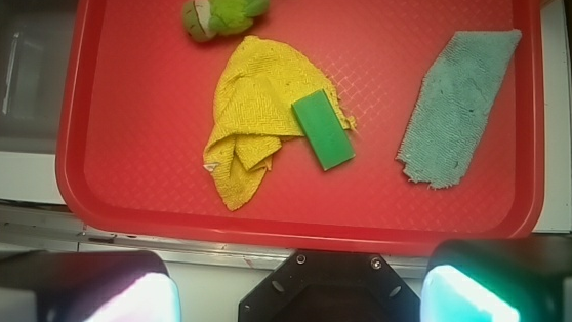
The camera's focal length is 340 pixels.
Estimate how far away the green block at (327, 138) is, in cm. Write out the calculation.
True span ≈ 6.0 cm
Endpoints: (306, 96), (340, 163)
Apparent span = √((340 - 306)² + (163 - 96)²) = 75 px
Distance from the camera = focal length × true span / apparent span = 340 × 6.0 / 75 = 27.2 cm
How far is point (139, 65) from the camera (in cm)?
30.0
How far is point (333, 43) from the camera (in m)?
0.293
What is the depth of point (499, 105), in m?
0.282
